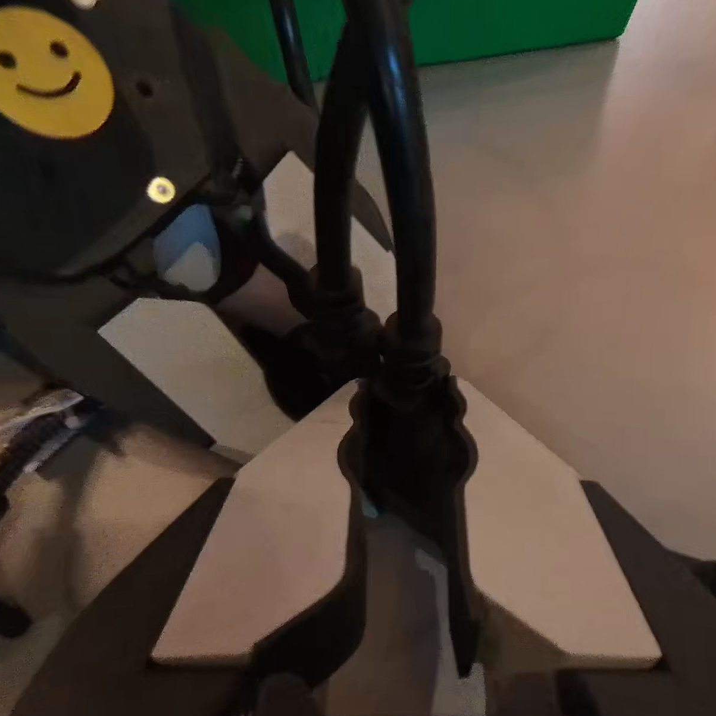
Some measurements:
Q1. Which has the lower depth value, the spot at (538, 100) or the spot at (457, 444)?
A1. the spot at (457, 444)

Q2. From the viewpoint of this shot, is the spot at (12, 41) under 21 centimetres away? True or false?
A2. true

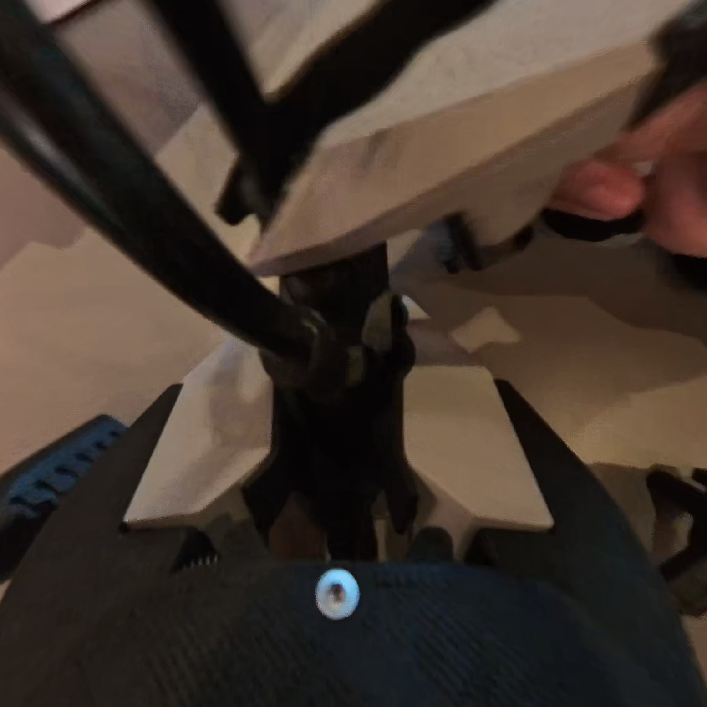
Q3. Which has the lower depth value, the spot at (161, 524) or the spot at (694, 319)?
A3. the spot at (161, 524)

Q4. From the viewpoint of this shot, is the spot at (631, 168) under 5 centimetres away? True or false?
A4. false

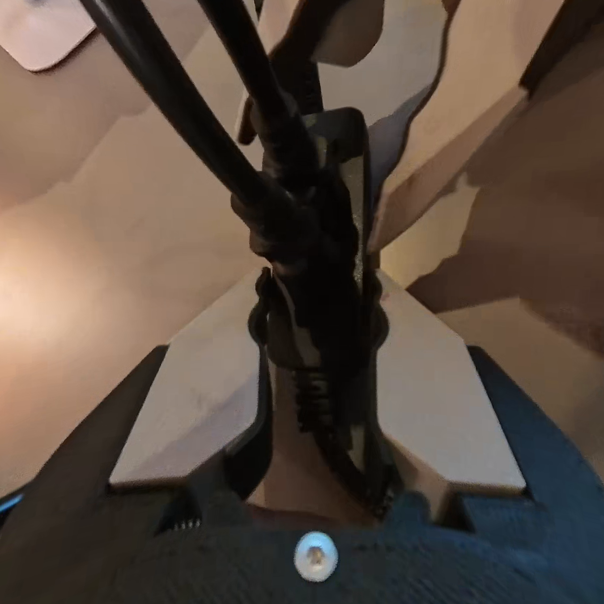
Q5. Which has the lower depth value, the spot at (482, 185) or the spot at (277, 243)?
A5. the spot at (277, 243)

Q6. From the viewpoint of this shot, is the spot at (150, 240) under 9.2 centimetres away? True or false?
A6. false

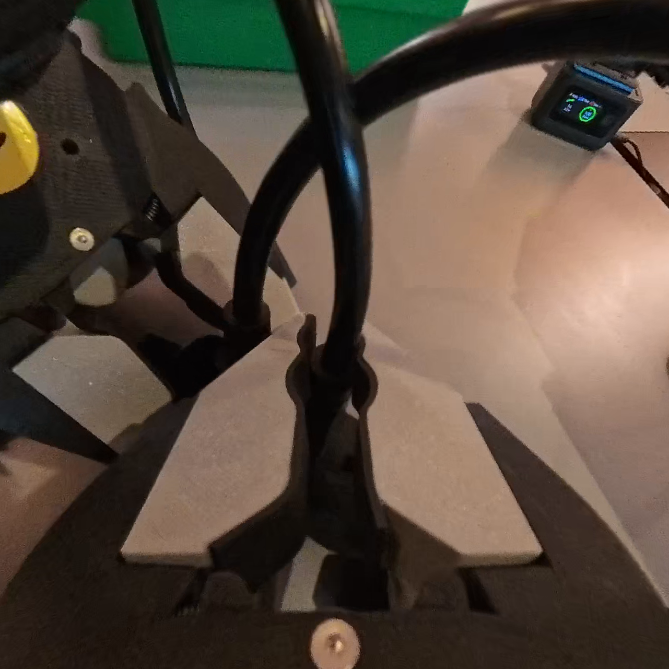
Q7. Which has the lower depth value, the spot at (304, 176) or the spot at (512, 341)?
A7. the spot at (304, 176)

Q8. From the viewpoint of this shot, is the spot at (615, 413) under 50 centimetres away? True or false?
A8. true

